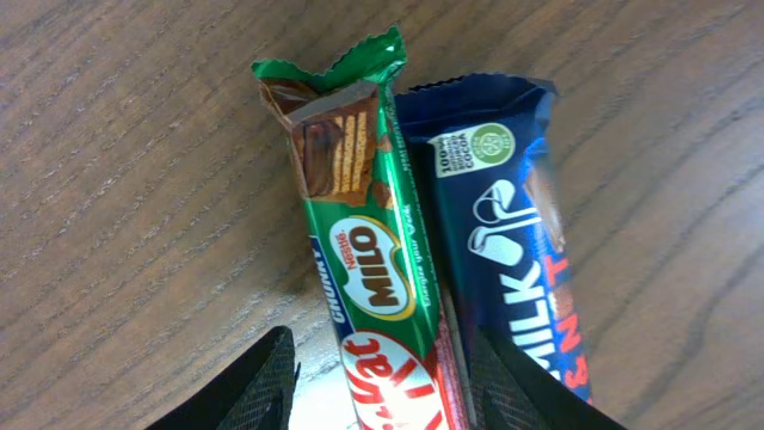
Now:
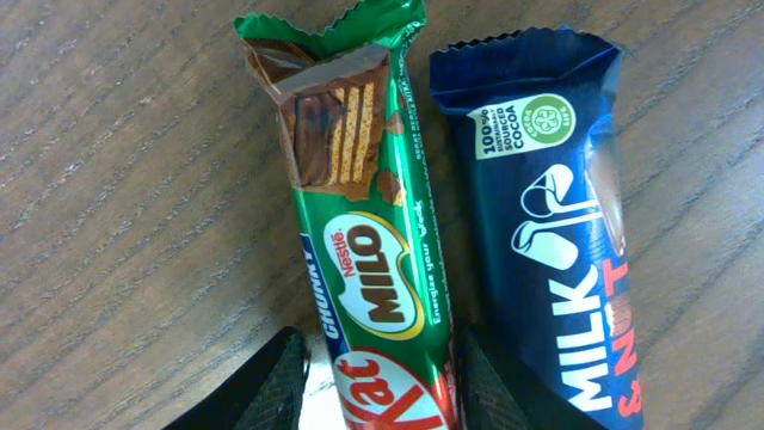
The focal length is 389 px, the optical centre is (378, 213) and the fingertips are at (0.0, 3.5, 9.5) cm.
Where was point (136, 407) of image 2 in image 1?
[160, 391]
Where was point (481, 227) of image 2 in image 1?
[445, 232]
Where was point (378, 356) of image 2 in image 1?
[378, 335]
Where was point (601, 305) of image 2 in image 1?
[544, 293]
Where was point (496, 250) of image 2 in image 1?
[457, 251]
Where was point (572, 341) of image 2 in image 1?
[522, 324]
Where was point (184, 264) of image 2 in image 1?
[204, 263]
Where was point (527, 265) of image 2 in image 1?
[482, 263]
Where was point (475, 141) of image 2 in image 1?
[435, 163]
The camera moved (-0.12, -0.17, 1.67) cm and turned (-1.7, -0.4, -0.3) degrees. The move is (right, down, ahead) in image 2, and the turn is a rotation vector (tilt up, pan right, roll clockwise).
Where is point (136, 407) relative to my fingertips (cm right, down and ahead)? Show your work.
Match in image 1: (160, 391)
Lens distortion: small
Without the rotation = (160, 391) rotated by (1.7, 0.4, 0.3) degrees = (165, 375)
Disparity in y = 375 - 407 = -32 px
Pixels from centre = 375 - 213 = 162 px
Depth = (focal length * move down - pixels from centre * move ahead) / disparity = (389 * (-0.17) - 162 * 1.67) / (-32) = (-66.13 - 270.54) / (-32) = -336.67 / (-32) = 10.5 cm
Right of the camera = (x - centre x) * depth / focal length = (136 - 378) * 10.5 / 389 = -6.5 cm
Down from the camera = (y - centre y) * depth / focal length = (407 - 213) * 10.5 / 389 = 5.2 cm
Offset = (right, down, depth) - fingertips = (-6.5, 5.2, 10.5) - (0.0, 3.5, 9.5) = (-6.5, 1.7, 1.0) cm
Between the fingers? no
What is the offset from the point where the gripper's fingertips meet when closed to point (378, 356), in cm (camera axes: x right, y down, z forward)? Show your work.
Match in image 1: (378, 335)
Lens distortion: small
Without the rotation = (378, 335) rotated by (1.7, 0.4, 0.3) degrees = (380, 322)
Disparity in y = 322 - 356 = -34 px
Pixels from centre = 322 - 213 = 109 px
Depth = (focal length * move down - pixels from centre * move ahead) / disparity = (389 * (-0.17) - 109 * 1.67) / (-34) = (-66.13 - 182.03) / (-34) = -248.16 / (-34) = 7.3 cm
Right of the camera = (x - centre x) * depth / focal length = (378 - 378) * 7.3 / 389 = 0.0 cm
Down from the camera = (y - centre y) * depth / focal length = (356 - 213) * 7.3 / 389 = 2.7 cm
Offset = (right, down, depth) - fingertips = (0.0, 2.7, 7.3) - (0.0, 3.5, 9.5) = (0.0, -0.8, -2.2) cm
Between the fingers? maybe
